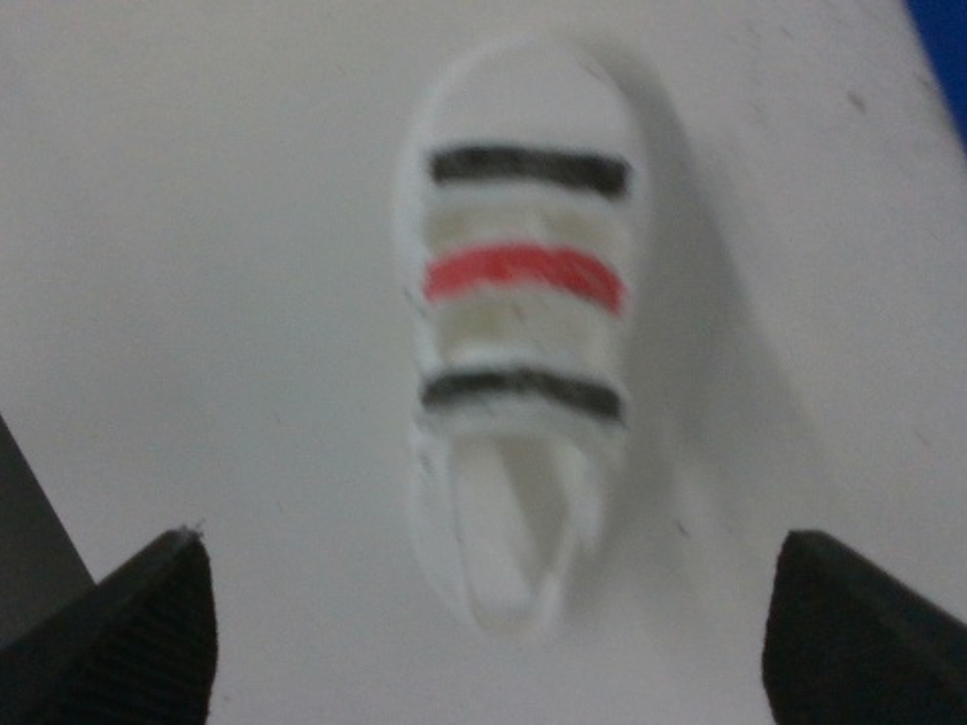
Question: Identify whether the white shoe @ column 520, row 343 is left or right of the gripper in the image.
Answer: right

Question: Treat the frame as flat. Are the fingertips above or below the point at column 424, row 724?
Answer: above

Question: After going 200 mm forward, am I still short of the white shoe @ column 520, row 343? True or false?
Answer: false

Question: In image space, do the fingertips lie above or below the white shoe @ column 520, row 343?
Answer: below

